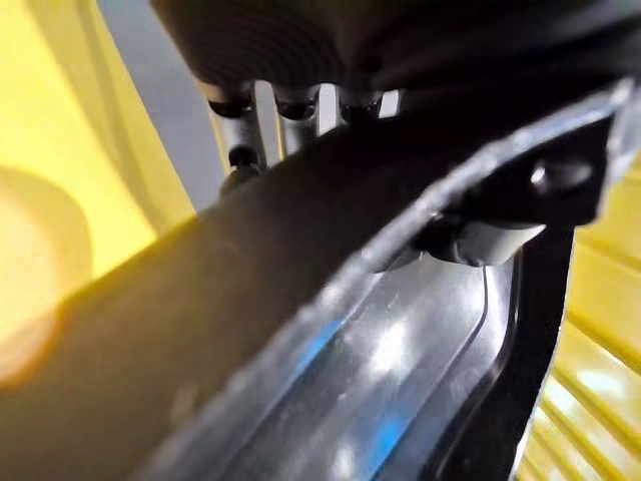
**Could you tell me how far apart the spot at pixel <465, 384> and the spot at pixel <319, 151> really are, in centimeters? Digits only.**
13.5

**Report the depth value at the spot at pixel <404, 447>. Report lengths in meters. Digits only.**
0.148

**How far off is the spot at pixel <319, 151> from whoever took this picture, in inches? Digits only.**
2.8

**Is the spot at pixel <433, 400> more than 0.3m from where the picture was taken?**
No.

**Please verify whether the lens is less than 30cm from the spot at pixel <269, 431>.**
Yes.

